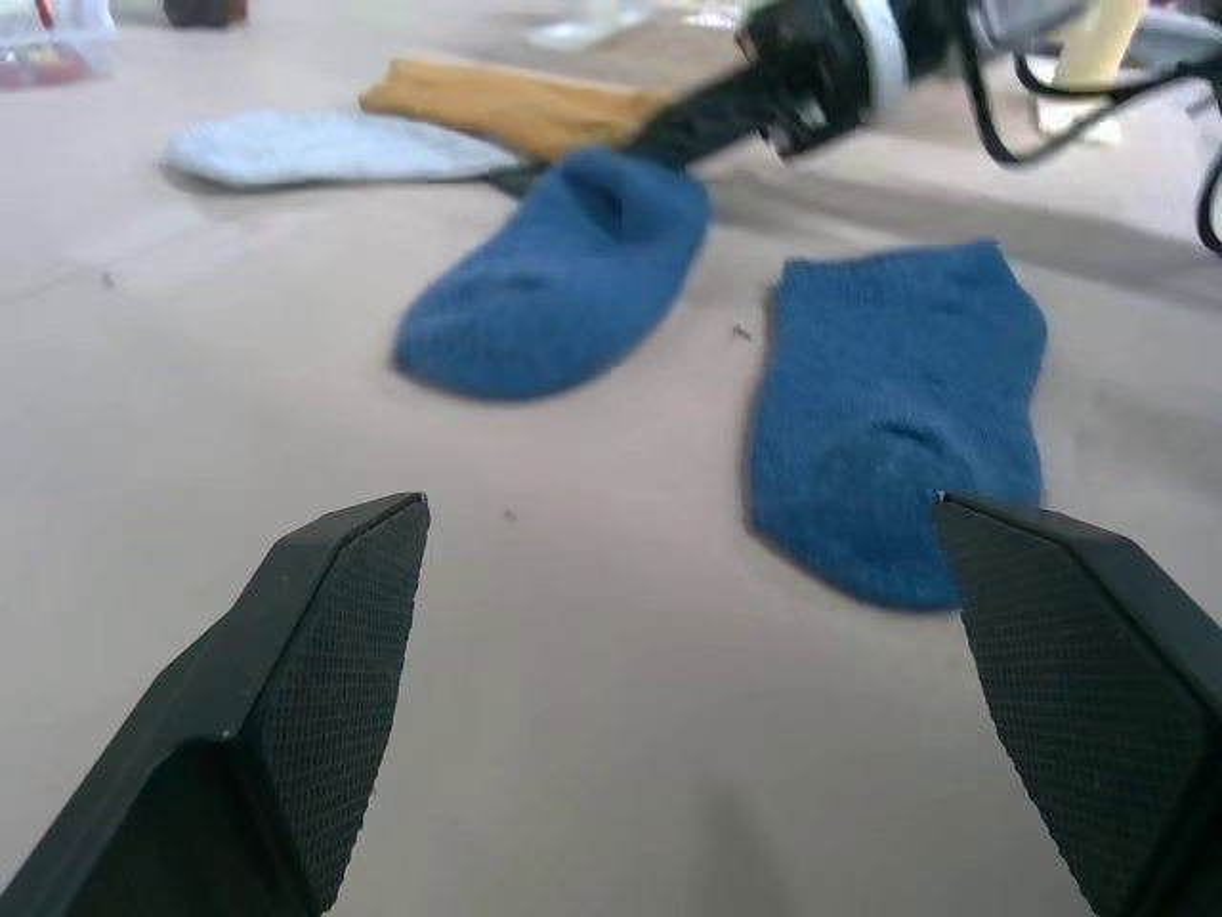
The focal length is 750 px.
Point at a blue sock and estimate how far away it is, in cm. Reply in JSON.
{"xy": [902, 373], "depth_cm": 21.2}
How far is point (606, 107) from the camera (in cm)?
37.2
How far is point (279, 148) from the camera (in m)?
0.330
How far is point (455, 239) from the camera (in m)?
0.278
